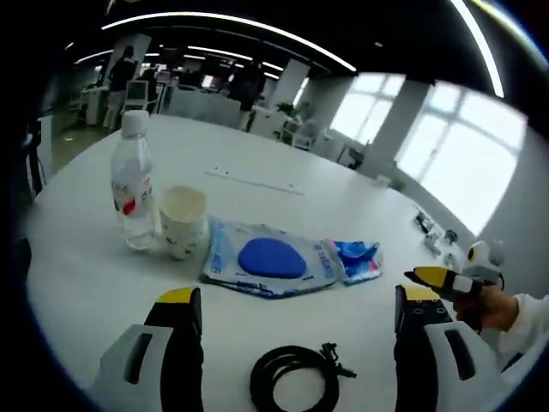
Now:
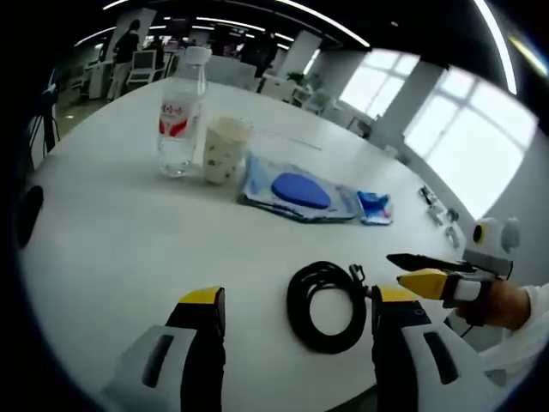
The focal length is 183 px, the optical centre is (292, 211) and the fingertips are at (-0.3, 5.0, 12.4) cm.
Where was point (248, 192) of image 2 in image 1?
[209, 271]
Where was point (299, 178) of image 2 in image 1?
[270, 242]
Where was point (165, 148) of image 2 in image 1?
[123, 224]
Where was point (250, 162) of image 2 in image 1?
[213, 232]
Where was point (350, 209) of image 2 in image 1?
[329, 272]
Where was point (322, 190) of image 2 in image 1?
[297, 253]
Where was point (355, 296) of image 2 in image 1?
[328, 375]
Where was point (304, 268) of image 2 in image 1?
[267, 353]
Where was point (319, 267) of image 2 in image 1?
[285, 352]
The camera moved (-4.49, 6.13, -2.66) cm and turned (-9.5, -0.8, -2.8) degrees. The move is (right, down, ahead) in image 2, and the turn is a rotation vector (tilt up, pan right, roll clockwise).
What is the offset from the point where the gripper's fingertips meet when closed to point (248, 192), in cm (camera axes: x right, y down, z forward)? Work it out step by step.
Same point in image 1: (209, 271)
Lens distortion: too large to triangulate
Depth ≈ 24.4 cm
Right of the camera ≈ -6.1 cm
Down from the camera ≈ -2.5 cm
Offset = (right, down, depth) - fingertips = (-6.1, -2.5, 24.4) - (-0.3, 5.0, 12.4) = (-5.8, -7.5, 12.0) cm
If I closed now, would that point be between the fingertips? no
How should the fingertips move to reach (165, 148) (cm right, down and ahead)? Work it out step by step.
Same point in image 1: (123, 224)
Lens distortion: too large to triangulate
Depth ≈ 18.4 cm
Right of the camera ≈ -16.6 cm
Down from the camera ≈ -8.1 cm
Offset = (right, down, depth) - fingertips = (-16.6, -8.1, 18.4) - (-0.3, 5.0, 12.4) = (-16.3, -13.1, 6.0) cm
If I closed now, would that point be between the fingertips? no
